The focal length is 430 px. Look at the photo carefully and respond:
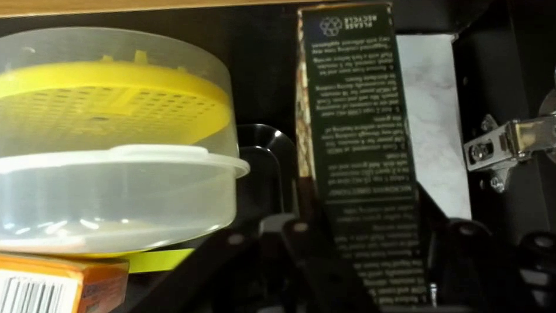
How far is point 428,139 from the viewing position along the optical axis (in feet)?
0.79

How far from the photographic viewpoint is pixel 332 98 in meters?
0.15

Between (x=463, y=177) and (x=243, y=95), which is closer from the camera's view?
(x=463, y=177)

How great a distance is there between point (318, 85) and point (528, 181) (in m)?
0.12

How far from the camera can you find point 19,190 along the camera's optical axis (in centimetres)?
20.9

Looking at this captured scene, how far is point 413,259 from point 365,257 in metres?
0.01

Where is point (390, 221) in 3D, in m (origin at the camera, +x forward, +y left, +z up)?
(0.137, -0.036, -0.021)

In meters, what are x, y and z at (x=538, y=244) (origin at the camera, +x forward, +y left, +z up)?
(0.117, -0.071, -0.024)

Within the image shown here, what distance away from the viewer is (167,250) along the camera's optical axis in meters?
0.43

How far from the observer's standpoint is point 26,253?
23.8 cm

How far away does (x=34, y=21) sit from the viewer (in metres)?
0.21

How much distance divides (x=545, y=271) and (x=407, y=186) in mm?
44

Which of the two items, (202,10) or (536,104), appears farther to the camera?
(202,10)

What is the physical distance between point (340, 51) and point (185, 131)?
12.0 centimetres

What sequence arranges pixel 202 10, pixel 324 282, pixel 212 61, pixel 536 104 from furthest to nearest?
1. pixel 212 61
2. pixel 202 10
3. pixel 536 104
4. pixel 324 282

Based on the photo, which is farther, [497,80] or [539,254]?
[497,80]

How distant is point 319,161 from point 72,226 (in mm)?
137

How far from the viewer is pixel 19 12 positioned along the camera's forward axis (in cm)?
20.5

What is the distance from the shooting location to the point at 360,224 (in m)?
0.14

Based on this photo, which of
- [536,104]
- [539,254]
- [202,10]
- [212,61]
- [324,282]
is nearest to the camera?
[324,282]

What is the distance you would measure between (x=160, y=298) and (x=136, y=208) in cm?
13.2

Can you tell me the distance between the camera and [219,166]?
25.1 centimetres

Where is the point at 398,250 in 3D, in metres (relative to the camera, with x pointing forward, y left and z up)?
(0.136, -0.038, -0.030)
